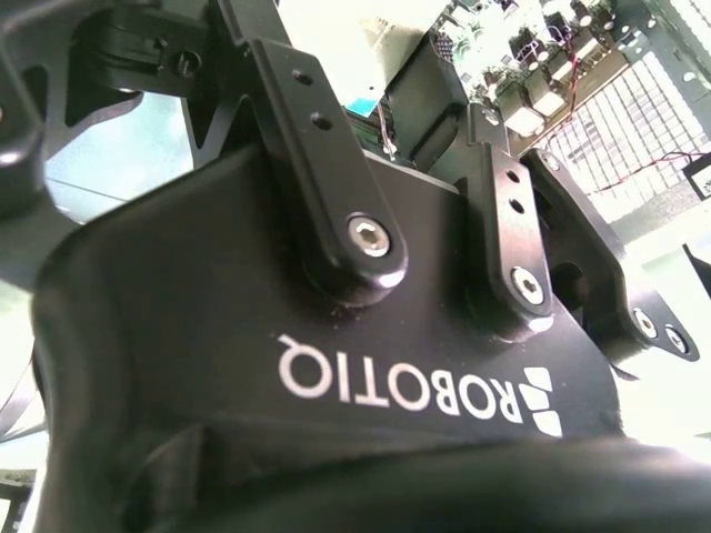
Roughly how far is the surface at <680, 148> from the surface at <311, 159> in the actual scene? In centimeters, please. I get 22.7 centimeters.
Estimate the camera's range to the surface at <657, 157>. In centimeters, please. It's about 23.1 centimeters away.
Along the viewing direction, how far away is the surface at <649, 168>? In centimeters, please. 23.2 centimeters.
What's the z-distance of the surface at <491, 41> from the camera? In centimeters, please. The camera is 26.5 centimeters from the surface at <491, 41>.
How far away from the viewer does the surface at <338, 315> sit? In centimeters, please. It's 7.1 centimeters away.
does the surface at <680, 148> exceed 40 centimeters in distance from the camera no
